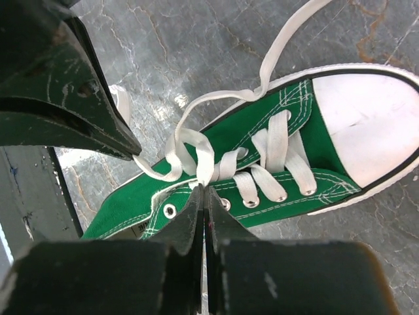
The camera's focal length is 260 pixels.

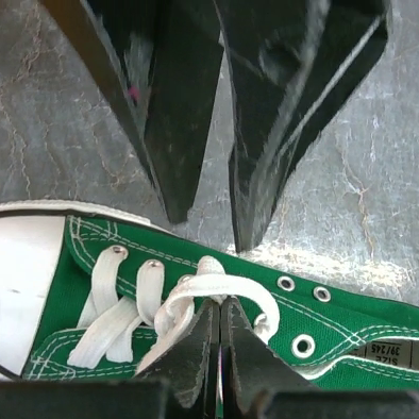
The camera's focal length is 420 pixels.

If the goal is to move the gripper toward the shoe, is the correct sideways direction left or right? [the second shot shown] left
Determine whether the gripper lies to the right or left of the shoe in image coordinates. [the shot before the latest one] left
